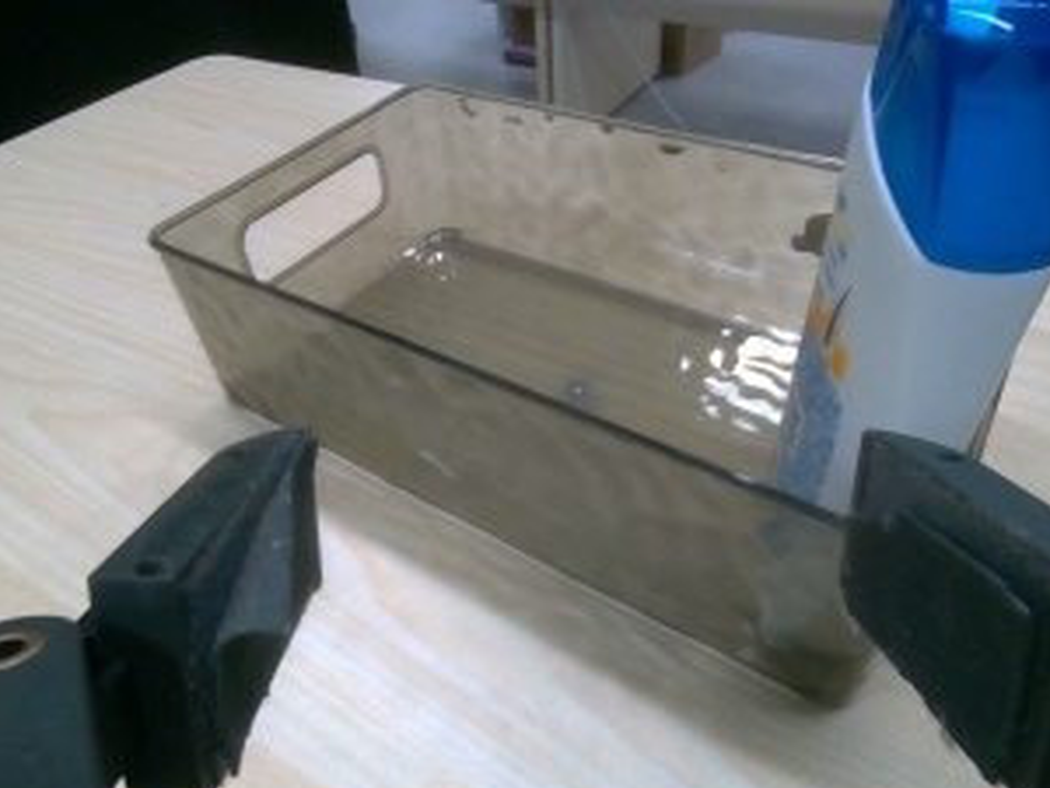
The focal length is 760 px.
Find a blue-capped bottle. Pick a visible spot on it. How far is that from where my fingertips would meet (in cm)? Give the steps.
Where the fingertips would meet: pixel (570, 464), depth ≈ 11.2 cm
Blue-capped bottle: pixel (1002, 75), depth ≈ 10.9 cm
Forward = object depth - fingertip depth = 10.9 - 11.2 = -0.3 cm
Right of the fingertips ≈ 6.2 cm
Down from the fingertips ≈ -5.6 cm
Total distance = √(forward² + right² + down²) = √((-0.3)² + 6.2² + (-5.6)²) = 8.4 cm
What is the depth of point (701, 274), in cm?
33.1
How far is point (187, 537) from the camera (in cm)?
7.1
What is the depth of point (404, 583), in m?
0.25
